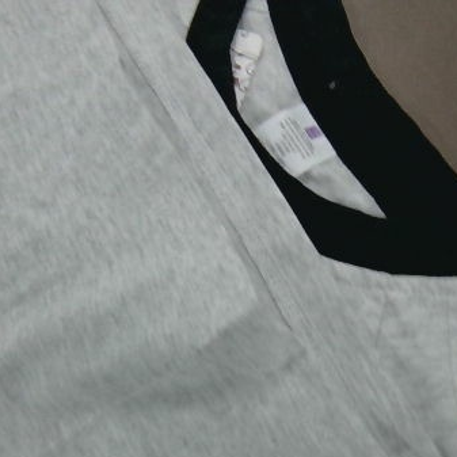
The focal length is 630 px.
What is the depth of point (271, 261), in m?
0.226
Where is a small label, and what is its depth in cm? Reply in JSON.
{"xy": [289, 134], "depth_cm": 23.7}
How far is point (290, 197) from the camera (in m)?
0.230
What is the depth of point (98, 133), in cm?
24.8
